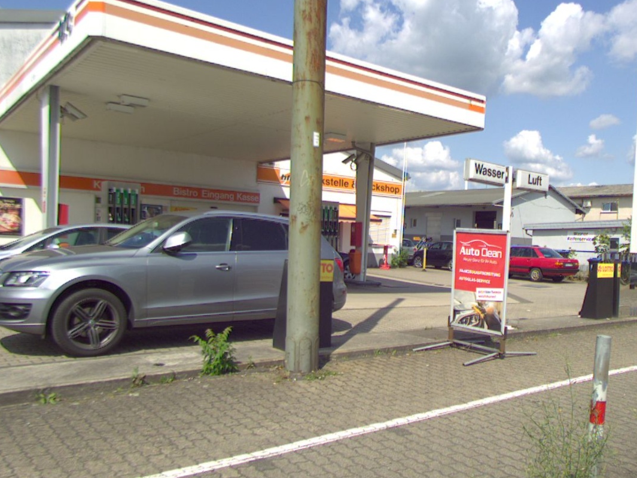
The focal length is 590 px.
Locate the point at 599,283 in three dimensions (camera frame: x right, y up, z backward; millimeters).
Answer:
(5086, -767, -10232)

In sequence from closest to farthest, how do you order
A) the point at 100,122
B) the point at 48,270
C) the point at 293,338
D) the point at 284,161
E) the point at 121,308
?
1. the point at 293,338
2. the point at 48,270
3. the point at 121,308
4. the point at 100,122
5. the point at 284,161

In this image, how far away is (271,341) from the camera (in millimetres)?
7094

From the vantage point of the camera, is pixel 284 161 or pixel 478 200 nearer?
pixel 284 161

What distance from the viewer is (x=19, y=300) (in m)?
6.46

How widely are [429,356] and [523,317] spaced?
4.08 m

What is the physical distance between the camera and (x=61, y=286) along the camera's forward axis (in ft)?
21.4

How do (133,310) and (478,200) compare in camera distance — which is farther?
(478,200)

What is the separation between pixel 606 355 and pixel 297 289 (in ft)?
13.9

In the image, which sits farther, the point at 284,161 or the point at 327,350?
the point at 284,161

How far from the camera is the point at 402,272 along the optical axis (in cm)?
2479

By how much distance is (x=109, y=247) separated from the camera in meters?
7.15

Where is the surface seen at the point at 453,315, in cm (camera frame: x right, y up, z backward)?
(175, -95, -751)

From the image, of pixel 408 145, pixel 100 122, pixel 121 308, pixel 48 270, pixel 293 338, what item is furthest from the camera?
pixel 408 145

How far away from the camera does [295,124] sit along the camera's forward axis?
5.95m

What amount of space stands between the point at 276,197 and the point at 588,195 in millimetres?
49993

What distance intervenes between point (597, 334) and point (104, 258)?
706 centimetres

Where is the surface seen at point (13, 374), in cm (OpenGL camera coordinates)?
(-255, -111, -532)

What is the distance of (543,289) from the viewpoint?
19.1 metres

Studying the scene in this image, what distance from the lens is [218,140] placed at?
2015cm

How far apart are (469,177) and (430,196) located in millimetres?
54448

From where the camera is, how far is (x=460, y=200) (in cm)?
5501

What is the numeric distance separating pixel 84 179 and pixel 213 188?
452cm
